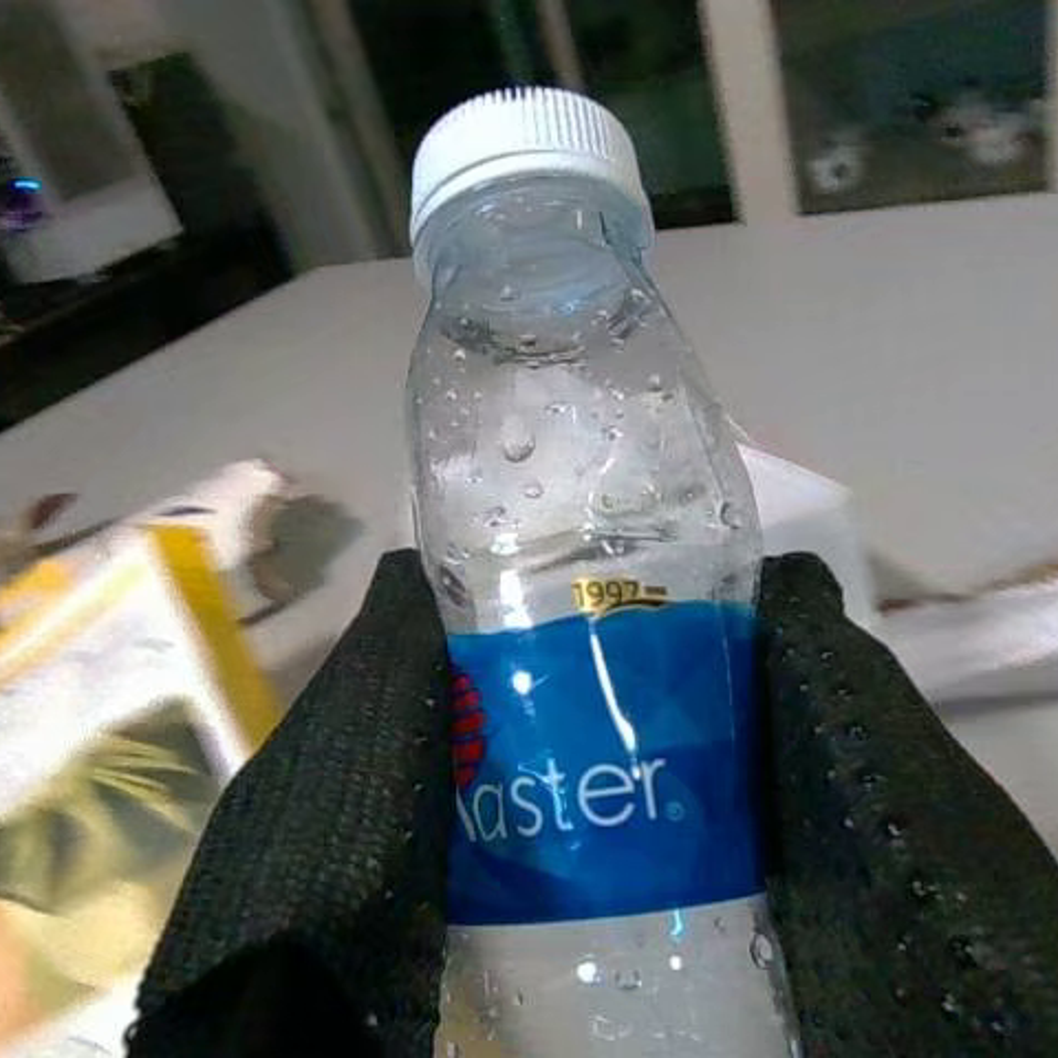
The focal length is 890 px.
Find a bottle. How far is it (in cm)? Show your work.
Position in the image: (587, 512)
Endpoints: (432, 582), (756, 568)
Size in the image = √((756 − 432)² + (582 − 568)²) = 324 px
Actual size ≈ 3.1 cm
Distance from the camera = focal length × actual size / size in the image = 890 × 3.1 / 324 = 8.5 cm
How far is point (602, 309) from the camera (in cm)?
9.4
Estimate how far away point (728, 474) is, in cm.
8.9
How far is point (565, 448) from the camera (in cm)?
8.6
